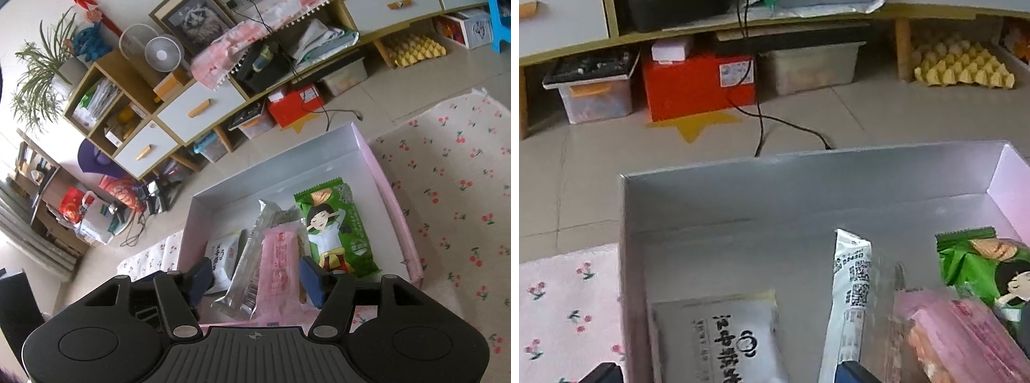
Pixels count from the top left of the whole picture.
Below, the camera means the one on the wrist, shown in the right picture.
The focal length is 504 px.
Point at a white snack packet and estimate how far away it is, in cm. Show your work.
Pixel: (727, 370)
Edges: (657, 380), (783, 368)
Size in the image = sqrt((783 - 657)^2 + (380 - 368)^2) = 127 px
True size: about 5.4 cm
Depth = focal length * true size / size in the image = 504 * 5.4 / 127 = 21.4 cm
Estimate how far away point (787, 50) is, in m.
0.971
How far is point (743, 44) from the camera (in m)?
0.921
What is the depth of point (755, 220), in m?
0.295
